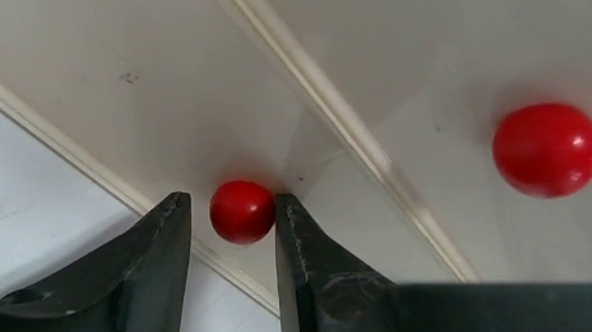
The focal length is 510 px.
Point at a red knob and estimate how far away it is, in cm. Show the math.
Location: (547, 147)
Opposite edges: (548, 103), (548, 197)
Span in the image = 197 - 103 = 94 px
True span ≈ 1.9 cm
Distance = focal length × true span / span in the image = 510 × 1.9 / 94 = 10.3 cm
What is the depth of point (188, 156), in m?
0.14
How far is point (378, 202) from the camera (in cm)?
13.6
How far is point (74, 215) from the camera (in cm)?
15.1
